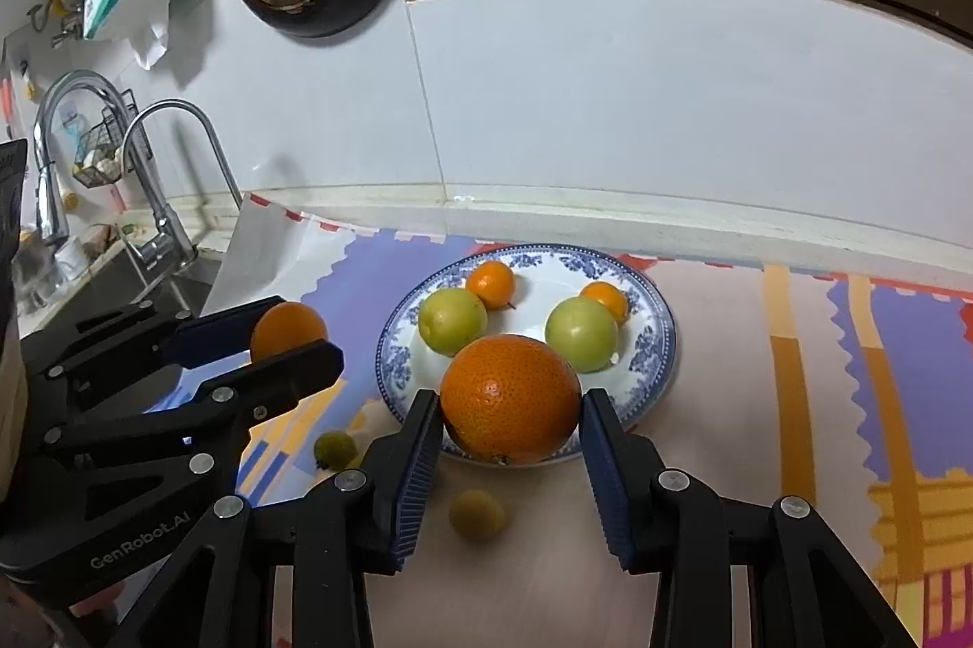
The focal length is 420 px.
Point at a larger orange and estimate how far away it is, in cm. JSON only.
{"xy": [510, 397], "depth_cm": 10.4}
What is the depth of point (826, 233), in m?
0.295
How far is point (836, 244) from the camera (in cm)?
28.9
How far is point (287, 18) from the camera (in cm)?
30.3
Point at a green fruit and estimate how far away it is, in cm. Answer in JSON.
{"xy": [582, 332], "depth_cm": 26.1}
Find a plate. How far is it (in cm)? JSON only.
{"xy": [552, 273], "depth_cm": 36.4}
